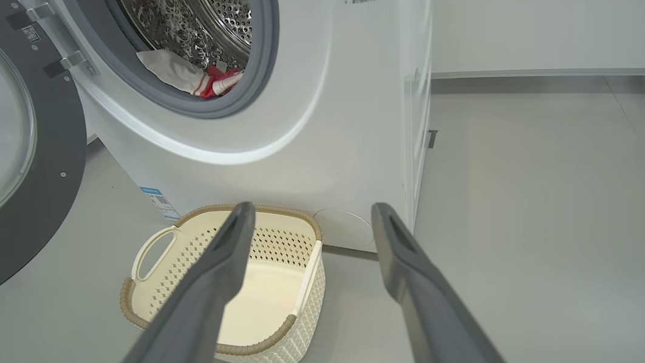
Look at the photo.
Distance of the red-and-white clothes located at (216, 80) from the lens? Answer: ~43.5cm
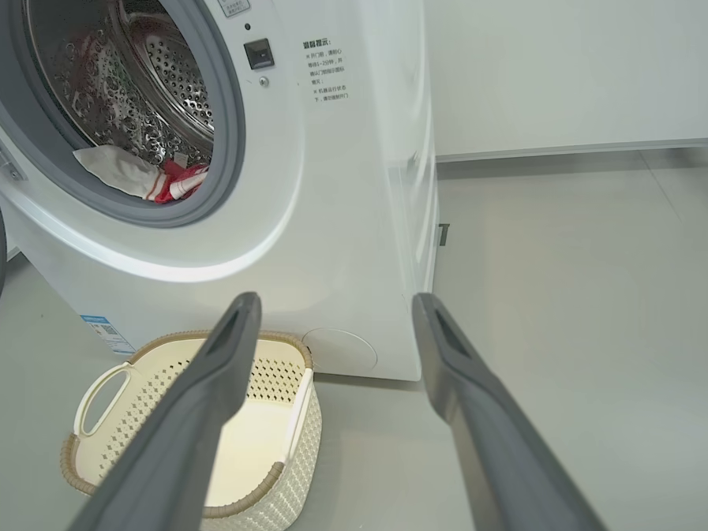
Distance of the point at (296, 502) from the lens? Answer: ~40.6cm
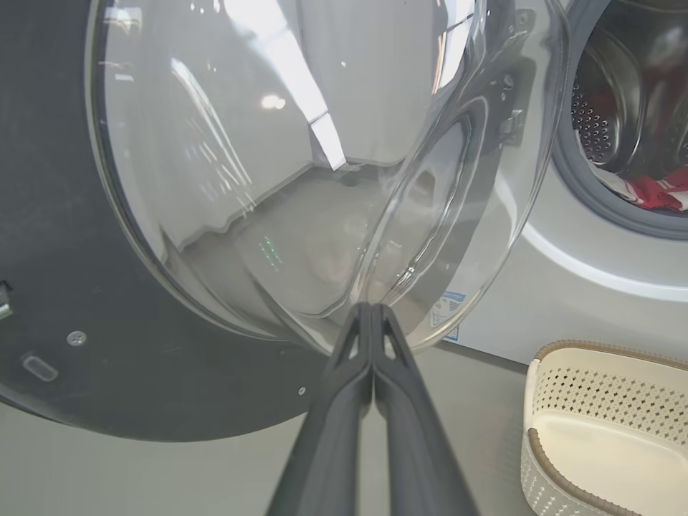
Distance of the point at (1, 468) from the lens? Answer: ~52.2cm
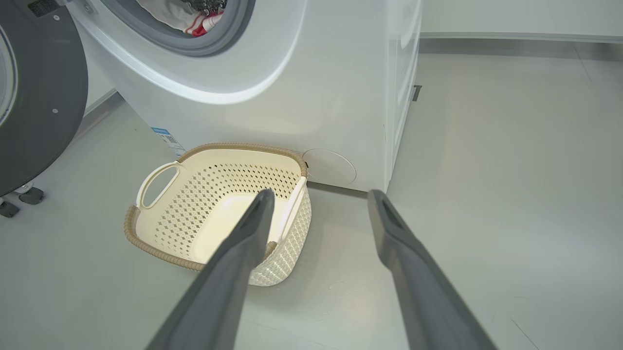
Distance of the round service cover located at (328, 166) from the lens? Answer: ~42.3cm
